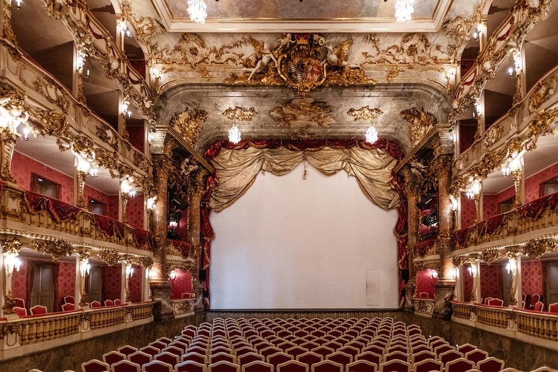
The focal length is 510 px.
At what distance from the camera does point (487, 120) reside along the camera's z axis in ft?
57.8

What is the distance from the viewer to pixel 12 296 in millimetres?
9289

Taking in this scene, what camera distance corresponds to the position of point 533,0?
10.6m

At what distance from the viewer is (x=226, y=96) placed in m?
19.0

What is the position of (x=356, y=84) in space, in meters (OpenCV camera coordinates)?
(2.69, -3.53, 17.91)

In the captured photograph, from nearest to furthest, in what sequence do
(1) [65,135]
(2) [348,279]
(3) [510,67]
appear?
(1) [65,135] < (3) [510,67] < (2) [348,279]

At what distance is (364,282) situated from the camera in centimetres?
2270

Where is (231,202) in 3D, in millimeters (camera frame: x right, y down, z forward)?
(-2140, 735, 23375)

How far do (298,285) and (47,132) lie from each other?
47.3 feet

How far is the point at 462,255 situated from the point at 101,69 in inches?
462

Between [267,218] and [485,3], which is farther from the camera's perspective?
[267,218]

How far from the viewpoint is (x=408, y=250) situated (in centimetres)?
2212

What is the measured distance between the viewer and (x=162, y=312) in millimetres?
17125

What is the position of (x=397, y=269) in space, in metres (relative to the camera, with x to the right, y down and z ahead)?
(5.22, 3.68, 22.78)

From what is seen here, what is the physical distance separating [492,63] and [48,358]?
12.3 meters

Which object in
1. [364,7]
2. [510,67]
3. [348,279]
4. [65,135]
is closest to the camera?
[65,135]

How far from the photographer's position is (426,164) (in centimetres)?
2083

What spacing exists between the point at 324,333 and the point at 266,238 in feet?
35.0

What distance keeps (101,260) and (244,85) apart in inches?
307

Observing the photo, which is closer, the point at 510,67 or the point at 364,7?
the point at 510,67

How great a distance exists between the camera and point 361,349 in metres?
8.81

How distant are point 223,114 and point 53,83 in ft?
34.6

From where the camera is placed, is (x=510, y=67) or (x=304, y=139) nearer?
(x=510, y=67)
